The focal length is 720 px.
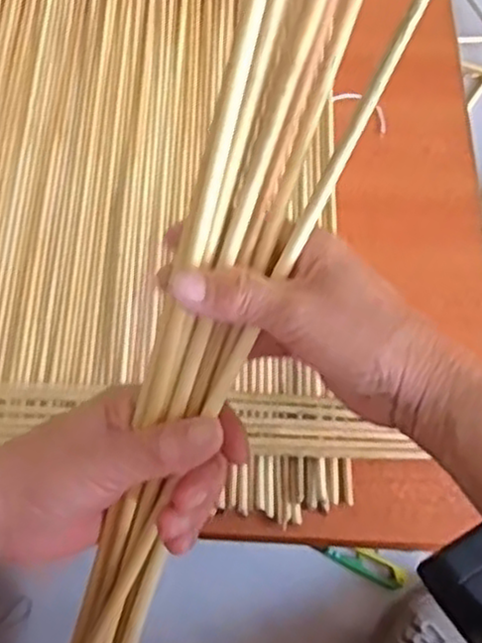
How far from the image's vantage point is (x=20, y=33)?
708mm

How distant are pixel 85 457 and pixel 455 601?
0.558 ft

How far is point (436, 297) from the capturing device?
0.632 metres

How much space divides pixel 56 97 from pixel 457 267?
0.409m

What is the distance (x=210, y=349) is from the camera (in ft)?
1.184

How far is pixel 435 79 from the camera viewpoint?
27.80 inches

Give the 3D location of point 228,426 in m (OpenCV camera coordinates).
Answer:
(-0.007, 0.052, 0.373)

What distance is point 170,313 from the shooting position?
0.352 meters

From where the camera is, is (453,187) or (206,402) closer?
(206,402)

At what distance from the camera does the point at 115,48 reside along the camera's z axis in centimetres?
70.6

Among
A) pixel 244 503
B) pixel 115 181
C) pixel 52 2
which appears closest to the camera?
pixel 244 503

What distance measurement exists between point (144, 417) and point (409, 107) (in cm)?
47.0

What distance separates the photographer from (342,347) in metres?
0.319

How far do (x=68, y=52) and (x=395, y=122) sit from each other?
13.16 inches

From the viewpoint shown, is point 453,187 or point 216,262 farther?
point 453,187

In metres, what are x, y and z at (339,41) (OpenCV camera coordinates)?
(0.046, -0.131, 0.329)

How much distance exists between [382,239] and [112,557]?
38.6 centimetres

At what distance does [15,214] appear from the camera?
629 mm

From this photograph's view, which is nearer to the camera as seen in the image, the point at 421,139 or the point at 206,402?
the point at 206,402

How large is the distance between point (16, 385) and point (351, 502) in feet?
0.889

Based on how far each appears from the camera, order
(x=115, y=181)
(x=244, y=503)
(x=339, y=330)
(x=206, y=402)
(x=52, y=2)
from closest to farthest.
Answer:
(x=339, y=330) < (x=206, y=402) < (x=244, y=503) < (x=115, y=181) < (x=52, y=2)

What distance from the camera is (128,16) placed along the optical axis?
2.374ft

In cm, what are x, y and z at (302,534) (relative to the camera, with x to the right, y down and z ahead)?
(4.4, 15.3, 54.8)
